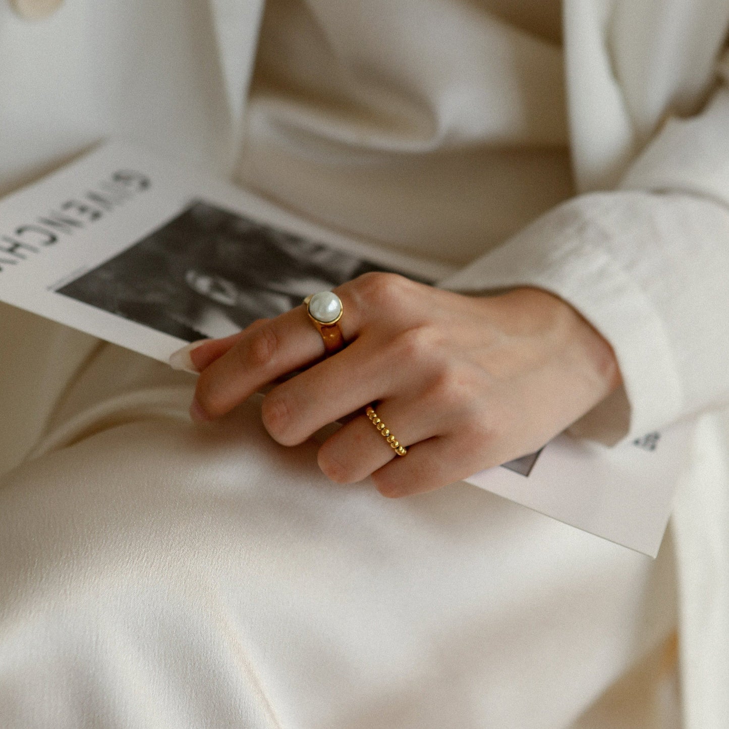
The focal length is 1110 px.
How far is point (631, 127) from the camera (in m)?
0.517
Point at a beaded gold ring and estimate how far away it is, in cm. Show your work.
Pixel: (385, 432)
Edge pixels: (367, 408), (404, 455)
Apparent size = √((404 - 367)² + (455 - 408)²) = 60 px
Real size ≈ 2.0 cm
Distance from the camera = focal length × real size / apparent size = 1110 × 2.0 / 60 = 37.0 cm
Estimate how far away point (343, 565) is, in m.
0.382
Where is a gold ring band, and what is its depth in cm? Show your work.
Pixel: (327, 319)
Edge pixels: (319, 291), (336, 351)
Apparent size = √((336 - 319)² + (351 - 291)²) = 62 px
Real size ≈ 2.1 cm
Distance from the camera = focal length × real size / apparent size = 1110 × 2.1 / 62 = 37.6 cm
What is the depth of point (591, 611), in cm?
42.8
